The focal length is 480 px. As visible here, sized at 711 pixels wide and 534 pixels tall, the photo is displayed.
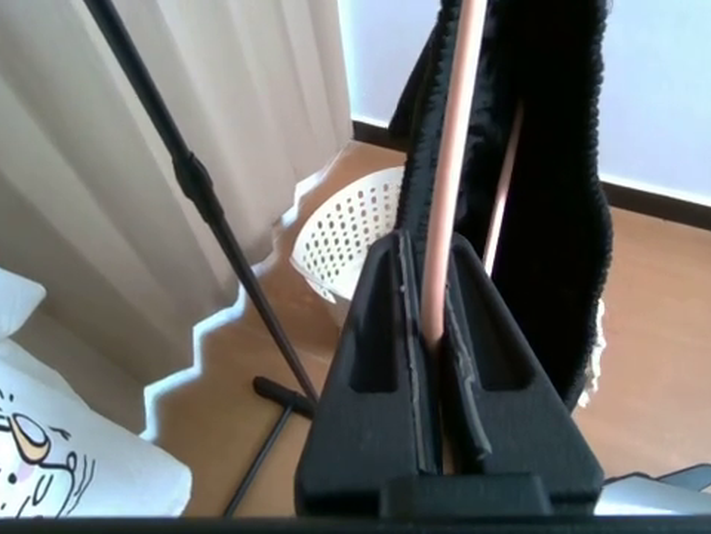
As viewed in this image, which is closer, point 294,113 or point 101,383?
point 101,383

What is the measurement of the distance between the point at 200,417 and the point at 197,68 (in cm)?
82.1

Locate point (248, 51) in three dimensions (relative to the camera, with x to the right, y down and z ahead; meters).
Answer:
(-0.245, -0.497, 1.118)

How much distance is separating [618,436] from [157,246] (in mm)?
1129

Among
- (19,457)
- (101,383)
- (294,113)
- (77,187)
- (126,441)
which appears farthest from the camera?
(294,113)

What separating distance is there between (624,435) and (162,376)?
112.6 centimetres

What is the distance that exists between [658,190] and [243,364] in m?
1.279

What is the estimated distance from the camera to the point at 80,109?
0.806 m

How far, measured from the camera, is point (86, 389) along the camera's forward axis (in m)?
1.015

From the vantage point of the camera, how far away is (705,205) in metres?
1.307

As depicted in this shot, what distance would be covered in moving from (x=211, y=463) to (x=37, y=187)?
2.359 feet

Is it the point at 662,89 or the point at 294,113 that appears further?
the point at 294,113

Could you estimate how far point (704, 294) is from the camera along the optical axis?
4.118 ft

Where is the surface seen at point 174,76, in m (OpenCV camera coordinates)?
(-0.351, -0.371, 0.951)

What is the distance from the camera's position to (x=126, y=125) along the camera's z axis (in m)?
0.880

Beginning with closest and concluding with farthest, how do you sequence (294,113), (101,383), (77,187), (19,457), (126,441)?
(19,457)
(126,441)
(77,187)
(101,383)
(294,113)

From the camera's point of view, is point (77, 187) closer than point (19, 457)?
No

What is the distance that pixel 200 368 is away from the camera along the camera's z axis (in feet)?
4.334

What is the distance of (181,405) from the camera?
1263 mm

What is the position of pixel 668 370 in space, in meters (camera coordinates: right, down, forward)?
(0.783, 0.257, 1.153)

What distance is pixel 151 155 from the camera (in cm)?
95.2

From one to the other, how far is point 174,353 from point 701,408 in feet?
4.159

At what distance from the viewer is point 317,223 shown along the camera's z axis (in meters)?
1.188
